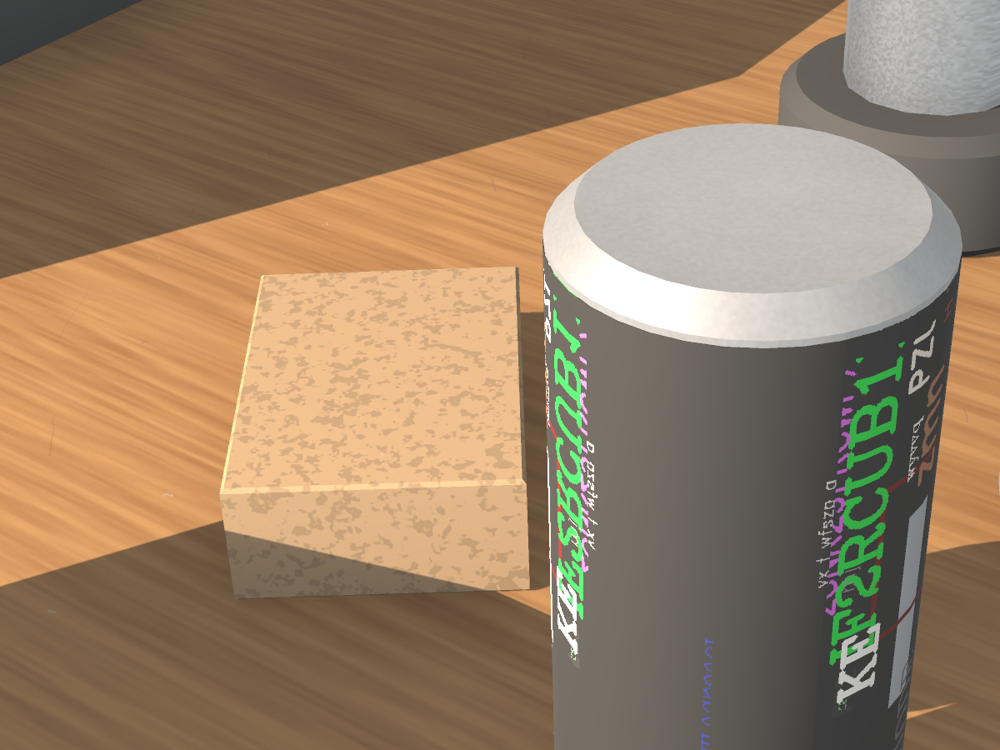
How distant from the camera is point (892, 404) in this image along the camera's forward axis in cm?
22.6

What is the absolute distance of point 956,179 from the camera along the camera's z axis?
46.8 centimetres

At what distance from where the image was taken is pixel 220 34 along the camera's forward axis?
62.4 cm

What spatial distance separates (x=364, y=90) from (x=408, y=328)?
0.625 ft

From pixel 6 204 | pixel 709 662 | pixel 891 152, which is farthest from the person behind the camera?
pixel 6 204

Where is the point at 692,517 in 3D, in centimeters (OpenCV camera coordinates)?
(2.4, 1.8, 23.2)

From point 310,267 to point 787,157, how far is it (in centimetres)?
26.2

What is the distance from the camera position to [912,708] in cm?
34.8

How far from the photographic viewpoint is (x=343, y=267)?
0.492 metres

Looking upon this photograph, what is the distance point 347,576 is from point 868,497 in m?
0.165

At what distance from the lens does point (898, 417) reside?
0.228 m

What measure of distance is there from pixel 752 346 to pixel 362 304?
0.214 metres

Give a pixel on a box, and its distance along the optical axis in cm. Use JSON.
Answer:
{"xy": [380, 437], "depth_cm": 37.8}

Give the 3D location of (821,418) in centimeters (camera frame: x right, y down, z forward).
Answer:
(3.8, 0.5, 22.2)

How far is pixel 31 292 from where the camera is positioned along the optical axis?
48.6cm

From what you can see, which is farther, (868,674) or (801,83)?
(801,83)

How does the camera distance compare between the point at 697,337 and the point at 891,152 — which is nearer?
the point at 697,337

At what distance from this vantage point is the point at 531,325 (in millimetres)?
465
